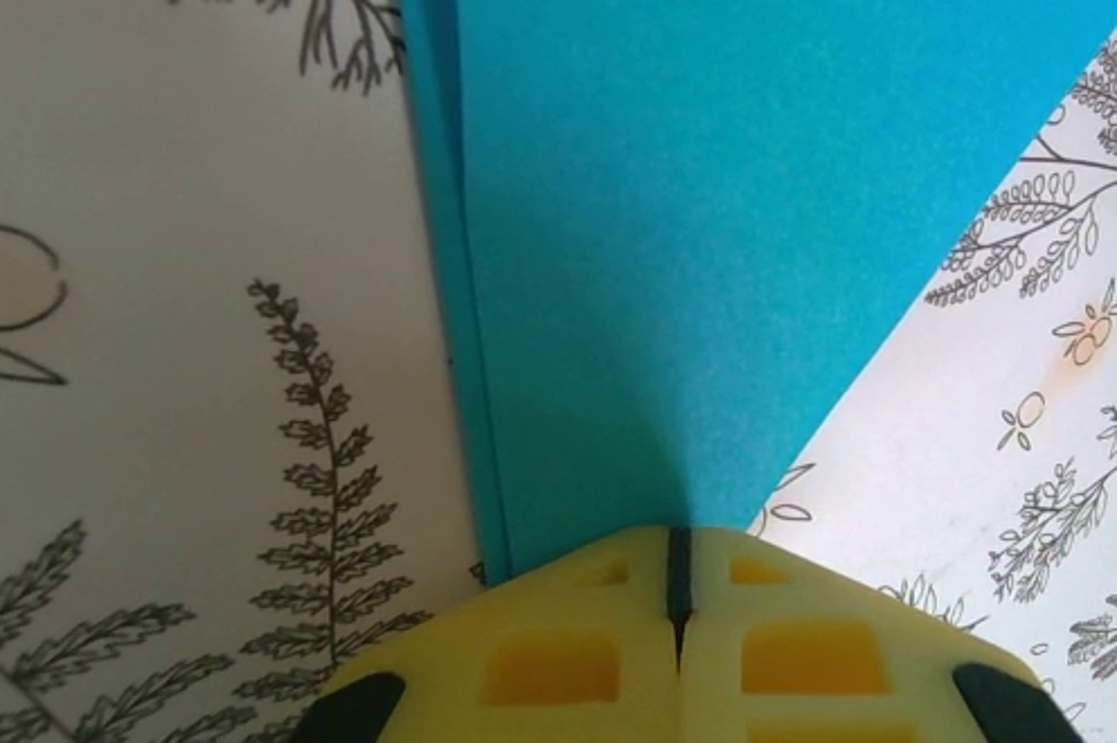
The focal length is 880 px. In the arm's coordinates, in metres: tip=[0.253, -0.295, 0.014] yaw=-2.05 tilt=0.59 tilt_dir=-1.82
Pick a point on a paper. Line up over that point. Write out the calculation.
Paper: at (789, 158)
Going straight down, the gripper lands at: (668, 560)
Error right in the image ≈ 0.012 m
Error up in the image ≈ 0.044 m
Image right, in the arm's axes = (cos(yaw), sin(yaw)) = (cos(-2.05), sin(-2.05)) = (-0.461, -0.887)
Image up, in the arm's axes = (-sin(yaw), cos(yaw)) = (0.887, -0.461)
Move = error right × image right + error up × image up = 0.012 × (-0.461, -0.887) + 0.044 × (0.887, -0.461) = (0.033, -0.031) m
New position = tip + move = (0.253, -0.295) + (0.033, -0.031) = (0.286, -0.326) m
Distance to move = √(0.033² + (-0.031)²) = 0.045 m
Already lined up (within 0.02 m)? 0.045 ≥ 0.02, so no
